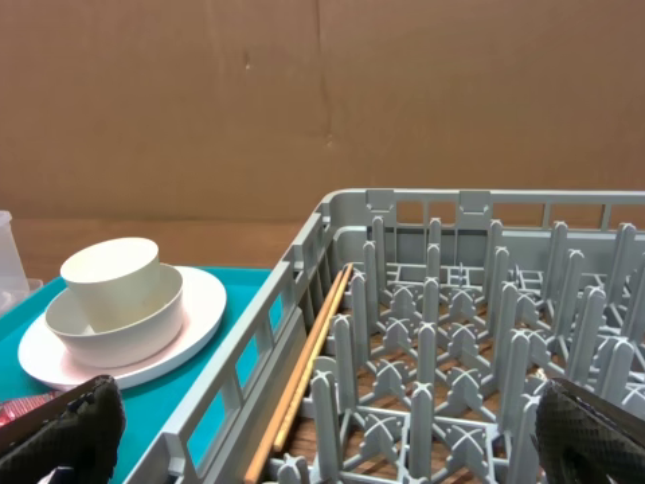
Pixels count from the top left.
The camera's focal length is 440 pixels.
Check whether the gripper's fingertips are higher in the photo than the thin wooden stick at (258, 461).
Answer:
yes
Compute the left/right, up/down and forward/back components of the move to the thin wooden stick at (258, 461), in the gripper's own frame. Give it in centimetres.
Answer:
4.2 cm left / 15.6 cm down / 10.8 cm forward
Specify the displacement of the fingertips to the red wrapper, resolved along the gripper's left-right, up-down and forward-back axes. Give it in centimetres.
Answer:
23.5 cm left / 17.0 cm down / 16.0 cm forward
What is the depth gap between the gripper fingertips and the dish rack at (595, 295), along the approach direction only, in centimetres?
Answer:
approximately 17.2 cm
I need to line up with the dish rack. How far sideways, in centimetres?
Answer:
17.4 cm right
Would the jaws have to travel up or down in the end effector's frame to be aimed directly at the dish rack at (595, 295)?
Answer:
down
